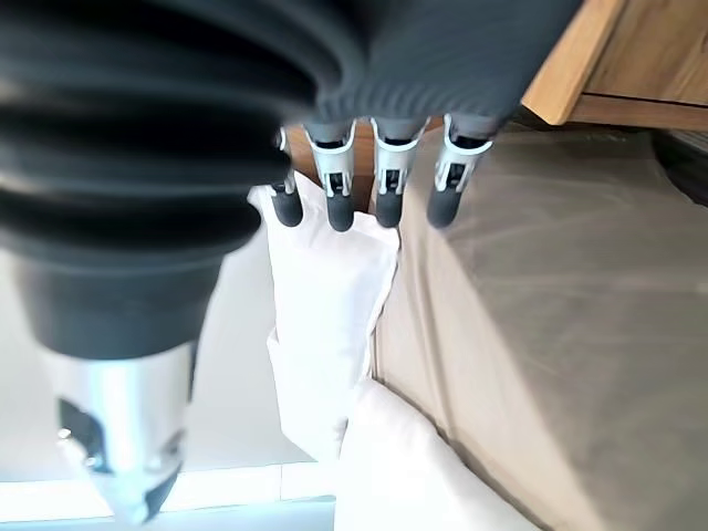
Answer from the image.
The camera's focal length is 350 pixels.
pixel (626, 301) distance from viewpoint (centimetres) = 32.8
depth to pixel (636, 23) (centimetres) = 35.6
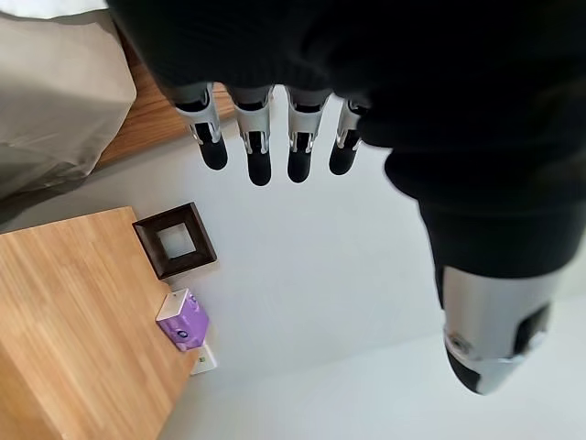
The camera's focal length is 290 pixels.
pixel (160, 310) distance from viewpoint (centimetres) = 60.6
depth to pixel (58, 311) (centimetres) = 37.8
